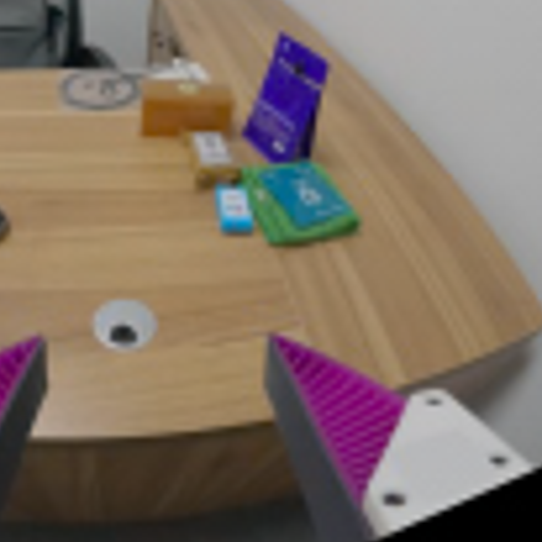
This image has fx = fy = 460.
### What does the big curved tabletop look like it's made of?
It seems to be made of wood or a wood-look laminate.

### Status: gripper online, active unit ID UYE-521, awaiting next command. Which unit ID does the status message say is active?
The active unit ID is UYE-521.

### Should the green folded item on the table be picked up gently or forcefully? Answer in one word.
Gently

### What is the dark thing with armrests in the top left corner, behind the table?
An office chair

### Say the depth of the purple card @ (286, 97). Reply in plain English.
The depth at the purple card @ (286, 97) is 70.6 centimetres.

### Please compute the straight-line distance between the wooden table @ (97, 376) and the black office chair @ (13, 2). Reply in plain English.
In the real scene, the wooden table @ (97, 376) and the black office chair @ (13, 2) are separated by 111.1 centimetres, point to point.

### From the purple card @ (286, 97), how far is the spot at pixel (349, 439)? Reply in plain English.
In the real scene, the purple card @ (286, 97) and the spot at pixel (349, 439) are separated by 67.5 centimetres, point to point.

